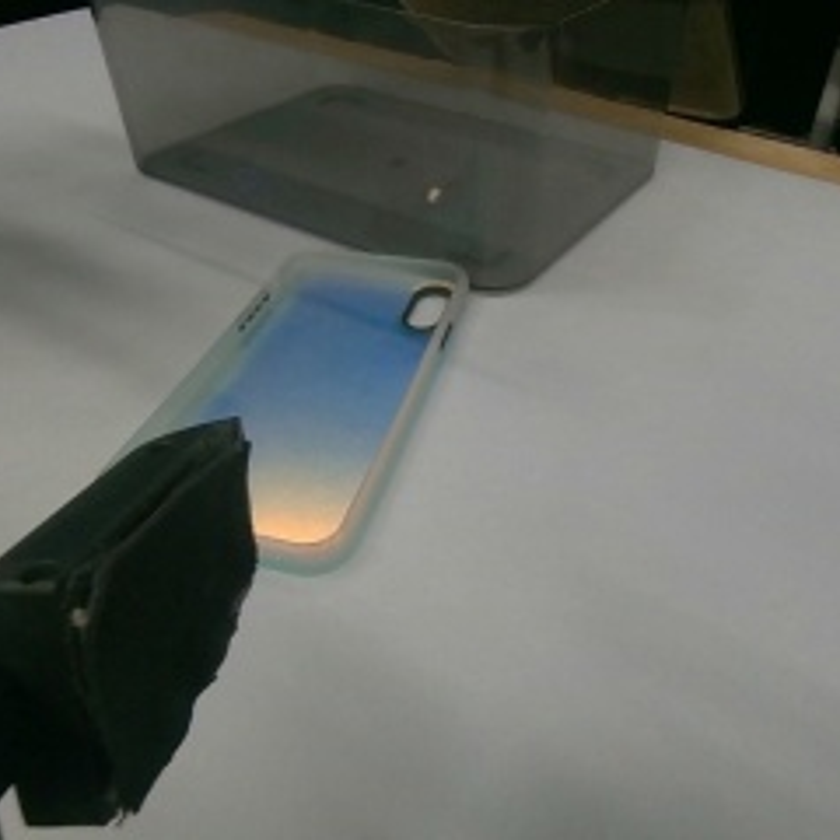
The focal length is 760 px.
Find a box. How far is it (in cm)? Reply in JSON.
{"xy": [414, 131], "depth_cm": 27.3}
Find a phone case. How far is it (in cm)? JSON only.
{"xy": [316, 369], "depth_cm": 26.3}
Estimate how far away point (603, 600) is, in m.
0.195
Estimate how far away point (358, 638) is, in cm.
18.5
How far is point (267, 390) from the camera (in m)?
0.254
